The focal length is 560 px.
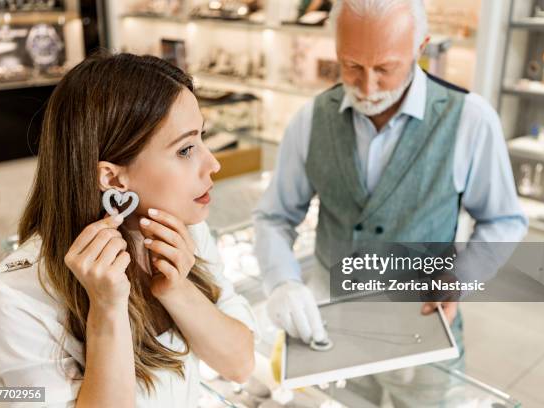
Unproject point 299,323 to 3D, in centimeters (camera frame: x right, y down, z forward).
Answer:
(6, 28, 131)

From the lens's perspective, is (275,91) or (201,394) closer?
(201,394)

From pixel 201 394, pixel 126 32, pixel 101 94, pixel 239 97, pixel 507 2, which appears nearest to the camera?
pixel 101 94

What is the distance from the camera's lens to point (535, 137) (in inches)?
160

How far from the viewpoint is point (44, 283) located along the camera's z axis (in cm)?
89

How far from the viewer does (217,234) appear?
2249mm

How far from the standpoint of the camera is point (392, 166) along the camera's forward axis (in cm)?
157

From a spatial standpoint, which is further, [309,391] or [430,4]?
[430,4]

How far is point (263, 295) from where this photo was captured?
1.77m

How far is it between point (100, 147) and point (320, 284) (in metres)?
1.09

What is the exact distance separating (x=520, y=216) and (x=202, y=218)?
1.07m

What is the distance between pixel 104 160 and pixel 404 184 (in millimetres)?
940

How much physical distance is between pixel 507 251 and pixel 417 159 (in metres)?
0.34

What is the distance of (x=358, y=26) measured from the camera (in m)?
1.39

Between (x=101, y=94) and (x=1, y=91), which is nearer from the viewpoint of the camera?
(x=101, y=94)

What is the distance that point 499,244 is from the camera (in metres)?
1.54

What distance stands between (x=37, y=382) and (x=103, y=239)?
0.87ft

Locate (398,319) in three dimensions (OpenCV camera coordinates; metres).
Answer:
(0.30, 0.27, 1.31)

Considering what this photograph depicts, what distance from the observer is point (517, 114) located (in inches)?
162

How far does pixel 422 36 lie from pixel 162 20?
5541 millimetres

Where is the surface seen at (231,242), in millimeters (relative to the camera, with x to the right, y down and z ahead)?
(-159, 152, 2218)

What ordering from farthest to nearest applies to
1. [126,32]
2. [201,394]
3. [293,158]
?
1. [126,32]
2. [293,158]
3. [201,394]

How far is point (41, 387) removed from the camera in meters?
0.86
